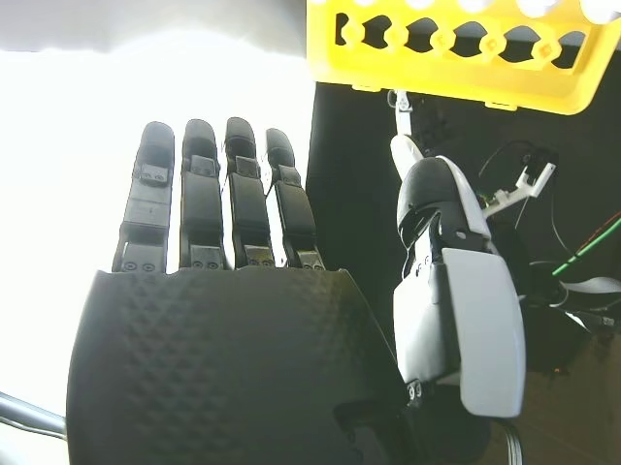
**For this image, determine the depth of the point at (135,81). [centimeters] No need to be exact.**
The camera is 33 cm from the point at (135,81).

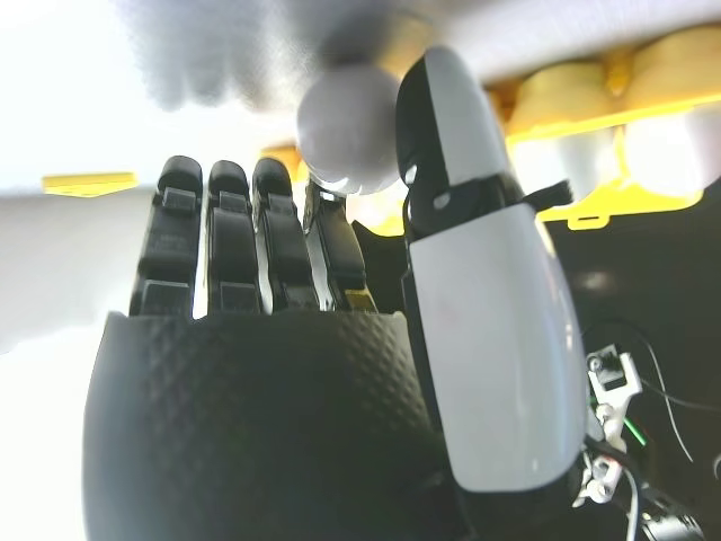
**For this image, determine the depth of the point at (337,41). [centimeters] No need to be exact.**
The camera is 11 cm from the point at (337,41).

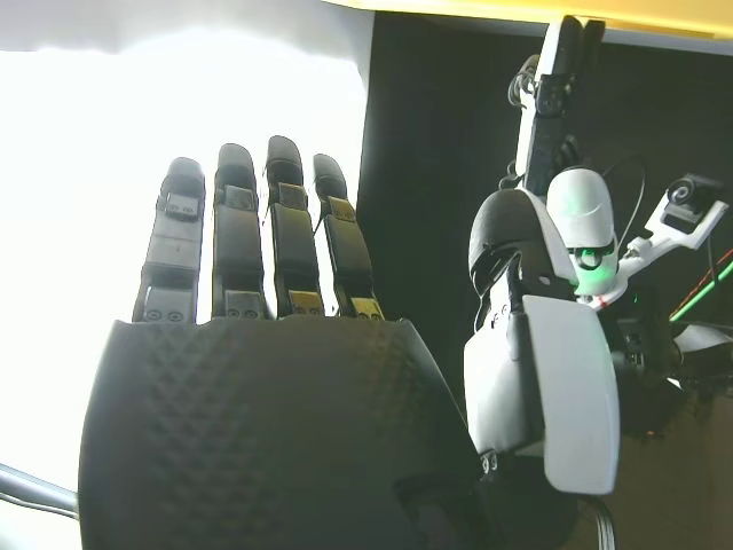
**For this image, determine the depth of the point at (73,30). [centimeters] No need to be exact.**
The camera is 27 cm from the point at (73,30).

